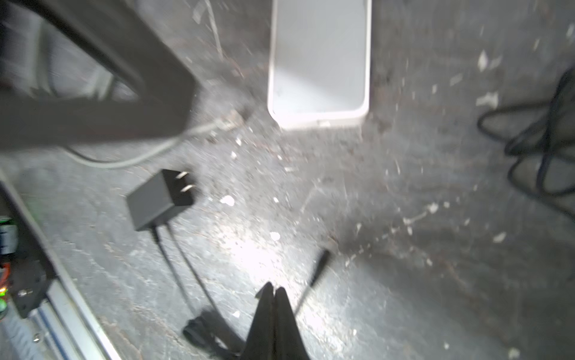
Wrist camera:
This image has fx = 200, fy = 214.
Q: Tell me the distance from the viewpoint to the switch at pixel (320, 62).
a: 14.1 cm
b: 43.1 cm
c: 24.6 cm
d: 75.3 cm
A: a
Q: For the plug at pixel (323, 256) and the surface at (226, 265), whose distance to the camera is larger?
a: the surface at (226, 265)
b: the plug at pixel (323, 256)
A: a
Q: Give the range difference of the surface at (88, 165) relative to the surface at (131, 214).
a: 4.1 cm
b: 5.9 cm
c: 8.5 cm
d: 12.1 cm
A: b
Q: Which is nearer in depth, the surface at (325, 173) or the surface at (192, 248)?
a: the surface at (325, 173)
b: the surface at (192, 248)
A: a
